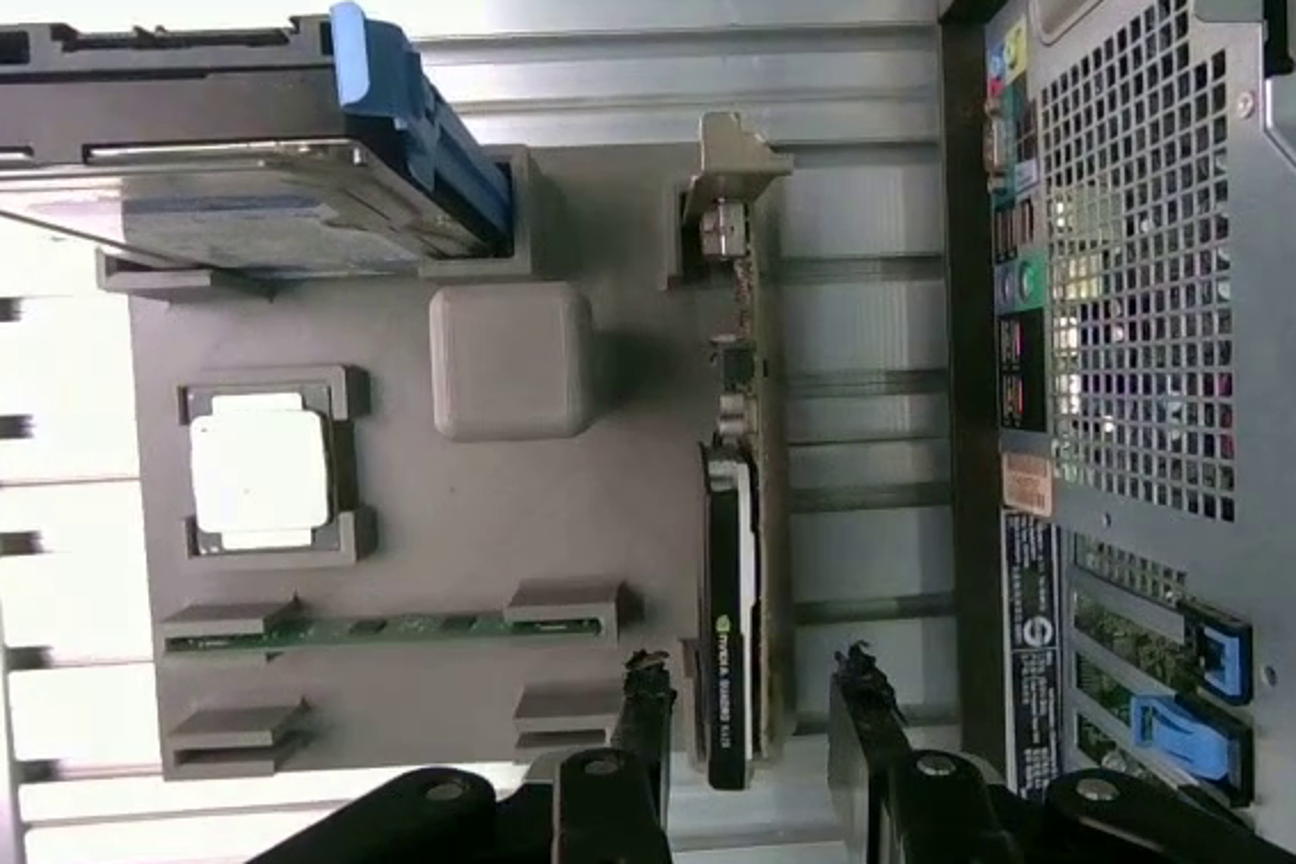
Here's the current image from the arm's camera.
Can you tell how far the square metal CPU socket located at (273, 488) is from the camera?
28.6 centimeters
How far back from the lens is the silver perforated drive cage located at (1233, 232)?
17.0 centimeters
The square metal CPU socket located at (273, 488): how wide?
4.9 centimeters
